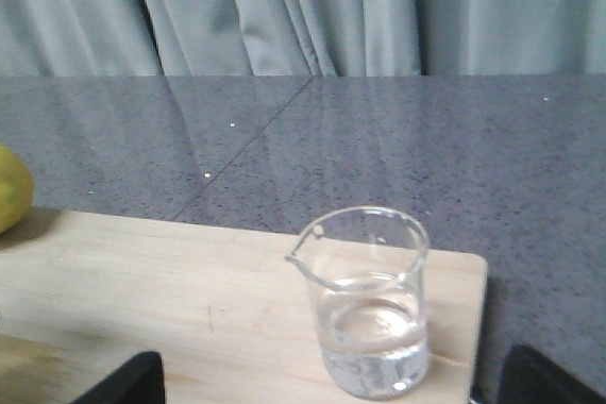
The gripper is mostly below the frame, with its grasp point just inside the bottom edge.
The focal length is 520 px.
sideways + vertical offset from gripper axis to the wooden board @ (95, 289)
left by 131 millimetres / down by 52 millimetres
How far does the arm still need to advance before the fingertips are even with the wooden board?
161 millimetres
